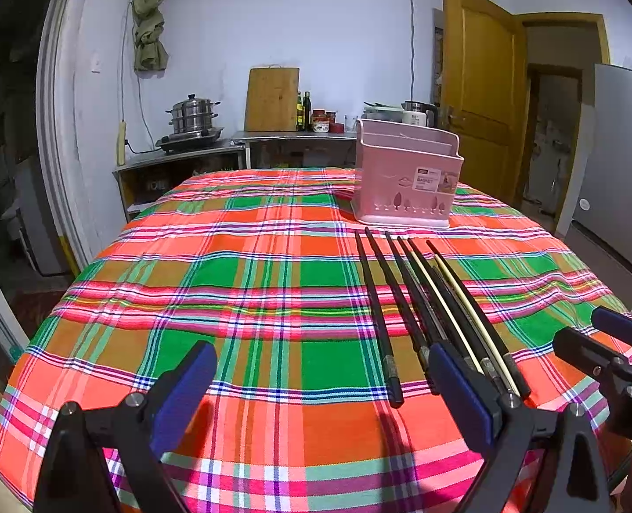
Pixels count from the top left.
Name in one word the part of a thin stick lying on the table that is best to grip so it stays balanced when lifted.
Middle
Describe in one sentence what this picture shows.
A robot gripper reaches over a table with a bright plaid tablecloth holding a pink plastic basket and a group of dark and pale sticks, with a pot, a wooden board and bottles on counters against the wall behind and an open wooden door to the right.
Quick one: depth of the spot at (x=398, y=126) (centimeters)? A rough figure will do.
38 cm
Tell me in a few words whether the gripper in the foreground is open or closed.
It is open.
